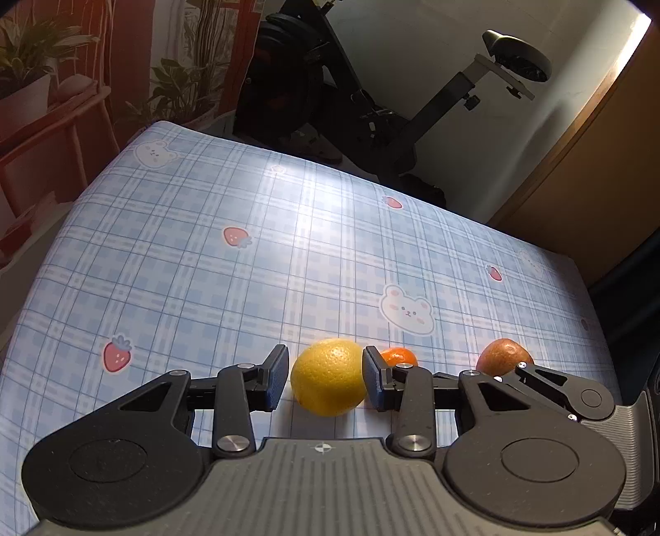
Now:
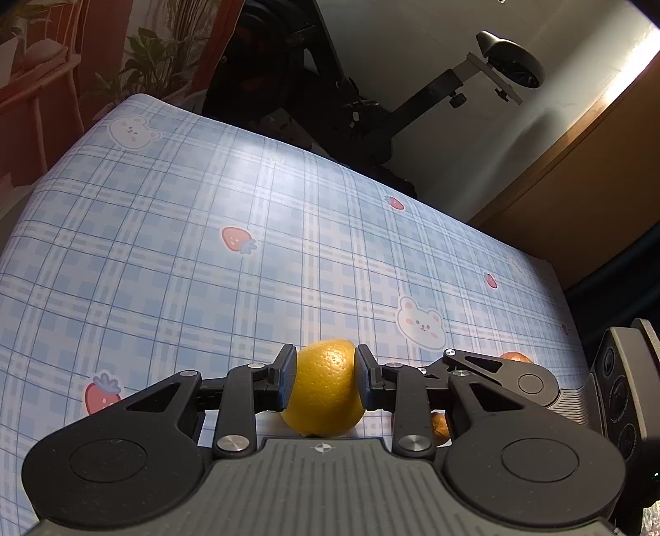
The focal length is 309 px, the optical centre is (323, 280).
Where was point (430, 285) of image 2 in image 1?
[421, 275]
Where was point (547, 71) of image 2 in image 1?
[556, 63]
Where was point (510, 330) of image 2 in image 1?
[514, 321]
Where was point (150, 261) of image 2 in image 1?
[164, 254]
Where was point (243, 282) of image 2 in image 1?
[237, 270]
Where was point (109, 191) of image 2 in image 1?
[134, 202]
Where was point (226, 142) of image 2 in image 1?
[234, 158]
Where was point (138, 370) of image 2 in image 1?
[147, 333]
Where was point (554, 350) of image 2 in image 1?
[569, 345]
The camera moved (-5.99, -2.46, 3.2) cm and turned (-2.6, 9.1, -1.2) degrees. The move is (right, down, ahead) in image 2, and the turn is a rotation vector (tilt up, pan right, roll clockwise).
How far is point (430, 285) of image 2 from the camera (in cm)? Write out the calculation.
Match in image 1: (421, 275)
Lens distortion: small
Corrected for the turn = (421, 275) rotated by (2.6, -9.1, 1.2) degrees = (369, 263)
Disparity in x = 369 − 430 = -61 px
Pixels from centre = 369 − 323 = 46 px
Depth = (focal length × move right − pixels from centre × move ahead) / disparity = (309 × (-5.99) − 46 × 3.2) / (-61) = (-1850.91 − 147.2) / (-61) = -1998.11 / (-61) = 32.8 cm
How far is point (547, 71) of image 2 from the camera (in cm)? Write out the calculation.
Match in image 1: (556, 63)
Lens distortion: too large to triangulate
Estimated depth ≈ 63.5 cm
